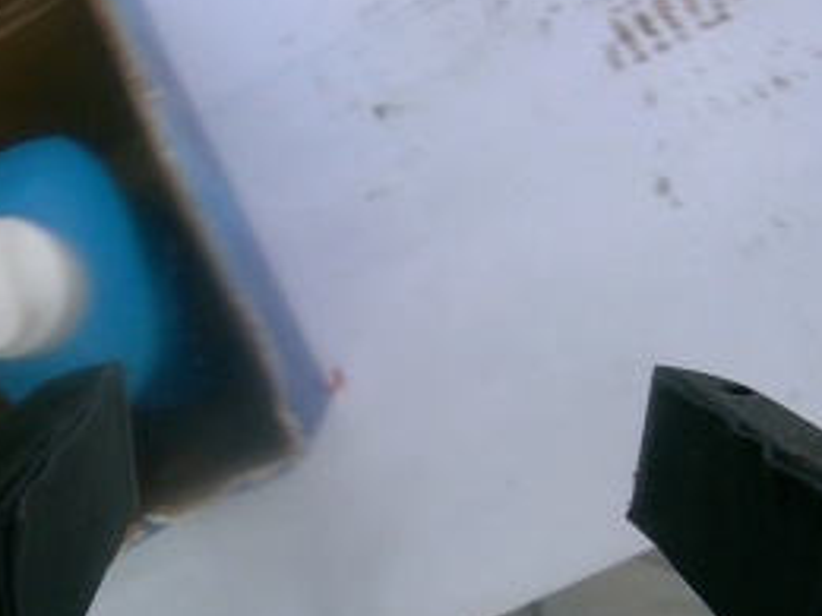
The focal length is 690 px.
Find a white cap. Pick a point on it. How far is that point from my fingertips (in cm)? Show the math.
Where the fingertips would meet: pixel (378, 393), depth: about 11.2 cm
White cap: pixel (4, 289), depth: about 15.2 cm
Forward = object depth - fingertip depth = 15.2 - 11.2 = 4.0 cm
Right of the fingertips: about -7.9 cm
Down from the fingertips: about -2.1 cm
Distance = sqrt(forward^2 + right^2 + down^2) = sqrt(4.0^2 + (-7.9)^2 + (-2.1)^2) = 9.1 cm
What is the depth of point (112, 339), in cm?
18.5
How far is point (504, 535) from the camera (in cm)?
35.0
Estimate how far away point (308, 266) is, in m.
0.35
